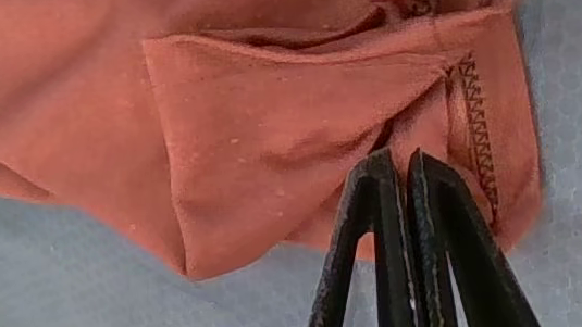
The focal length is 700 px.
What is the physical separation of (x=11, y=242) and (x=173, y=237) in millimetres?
169

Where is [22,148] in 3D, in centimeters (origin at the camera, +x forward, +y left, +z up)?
(26.3, 9.7, 0.5)

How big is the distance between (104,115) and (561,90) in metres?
0.155

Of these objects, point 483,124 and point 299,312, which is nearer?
point 483,124

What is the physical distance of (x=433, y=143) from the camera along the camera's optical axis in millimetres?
221

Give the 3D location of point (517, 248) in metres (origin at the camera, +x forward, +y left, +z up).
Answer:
(0.242, -0.080, -0.030)

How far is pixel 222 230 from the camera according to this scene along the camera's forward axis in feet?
0.750

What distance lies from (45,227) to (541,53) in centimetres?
25.9

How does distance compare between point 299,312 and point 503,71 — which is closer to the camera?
point 503,71

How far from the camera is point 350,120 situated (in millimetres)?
210

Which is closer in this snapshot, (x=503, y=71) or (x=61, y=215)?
(x=503, y=71)

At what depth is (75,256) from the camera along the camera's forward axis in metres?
0.360

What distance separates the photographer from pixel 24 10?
0.833 feet

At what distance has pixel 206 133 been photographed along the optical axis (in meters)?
0.217

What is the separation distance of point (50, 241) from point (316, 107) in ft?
0.691

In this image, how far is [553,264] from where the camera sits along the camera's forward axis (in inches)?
9.21

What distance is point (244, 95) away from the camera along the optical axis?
21.2cm

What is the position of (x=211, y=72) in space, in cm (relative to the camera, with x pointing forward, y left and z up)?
(21.0, 2.3, 2.7)

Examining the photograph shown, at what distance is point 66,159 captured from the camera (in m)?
0.259

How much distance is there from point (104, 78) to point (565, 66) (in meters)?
0.154

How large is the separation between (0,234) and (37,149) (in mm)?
144
